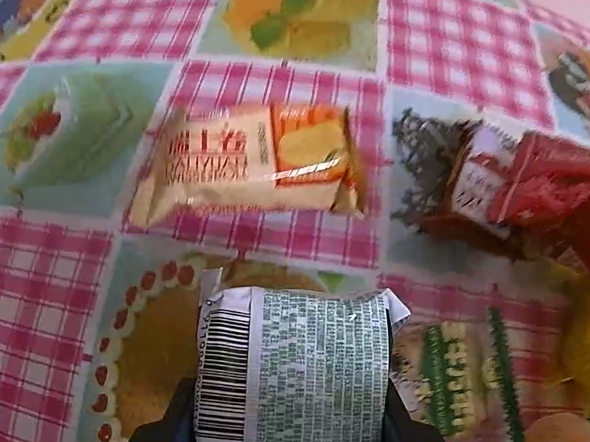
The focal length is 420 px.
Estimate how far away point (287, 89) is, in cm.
21.9
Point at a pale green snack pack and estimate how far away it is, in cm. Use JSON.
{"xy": [292, 368], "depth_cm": 10.2}
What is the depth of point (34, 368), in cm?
16.3
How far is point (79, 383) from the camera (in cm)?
16.3
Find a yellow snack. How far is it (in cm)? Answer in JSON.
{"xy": [278, 155], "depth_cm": 16.3}
